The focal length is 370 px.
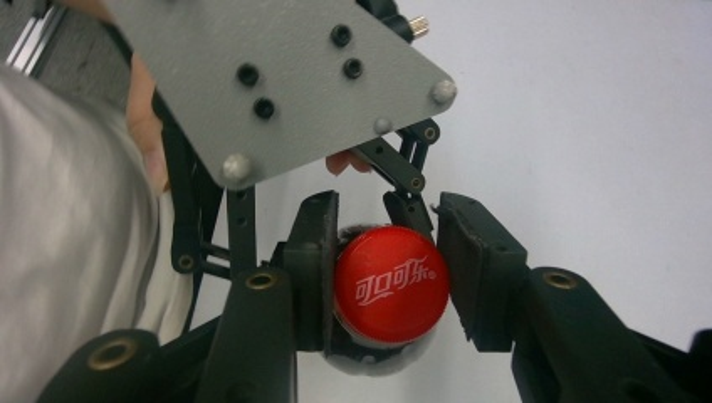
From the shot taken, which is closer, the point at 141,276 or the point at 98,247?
the point at 98,247

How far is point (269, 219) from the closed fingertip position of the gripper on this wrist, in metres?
0.206

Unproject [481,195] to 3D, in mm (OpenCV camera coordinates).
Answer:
(110, -5, 320)

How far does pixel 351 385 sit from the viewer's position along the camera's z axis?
0.266 m

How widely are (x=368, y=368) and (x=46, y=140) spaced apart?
0.288 m

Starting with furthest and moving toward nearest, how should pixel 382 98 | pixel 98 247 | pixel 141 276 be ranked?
pixel 141 276
pixel 98 247
pixel 382 98

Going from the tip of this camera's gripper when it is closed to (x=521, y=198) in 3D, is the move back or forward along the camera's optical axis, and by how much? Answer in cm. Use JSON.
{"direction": "forward", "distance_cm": 20.9}

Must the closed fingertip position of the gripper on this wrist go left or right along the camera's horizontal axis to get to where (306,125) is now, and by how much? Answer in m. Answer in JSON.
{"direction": "left", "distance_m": 0.020}

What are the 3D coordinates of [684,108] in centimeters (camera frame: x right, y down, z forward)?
(33.1, -9.3, 36.5)

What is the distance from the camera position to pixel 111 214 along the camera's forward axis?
11.26 inches

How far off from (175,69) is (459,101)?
31.7 cm

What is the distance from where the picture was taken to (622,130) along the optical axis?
13.83 inches

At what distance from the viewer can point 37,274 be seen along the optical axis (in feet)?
0.780

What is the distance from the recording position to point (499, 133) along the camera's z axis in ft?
1.119

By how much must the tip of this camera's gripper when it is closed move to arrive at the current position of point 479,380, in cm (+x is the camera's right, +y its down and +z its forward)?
(8.4, 12.8, 16.0)

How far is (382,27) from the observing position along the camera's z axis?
0.081 m

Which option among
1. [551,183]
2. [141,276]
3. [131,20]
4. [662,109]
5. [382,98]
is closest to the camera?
[131,20]

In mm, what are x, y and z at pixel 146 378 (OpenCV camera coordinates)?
(-30, 26, 52)

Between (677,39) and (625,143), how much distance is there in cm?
15.8

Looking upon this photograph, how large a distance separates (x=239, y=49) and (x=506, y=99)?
1.099 feet

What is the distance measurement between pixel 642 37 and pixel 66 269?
575 mm

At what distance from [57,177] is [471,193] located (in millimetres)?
323

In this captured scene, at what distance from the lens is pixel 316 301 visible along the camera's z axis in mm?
74

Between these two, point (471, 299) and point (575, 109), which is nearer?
point (471, 299)

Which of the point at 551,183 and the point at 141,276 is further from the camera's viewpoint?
the point at 551,183

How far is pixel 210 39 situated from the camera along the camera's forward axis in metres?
0.071

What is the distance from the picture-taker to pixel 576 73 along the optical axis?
37.0 centimetres
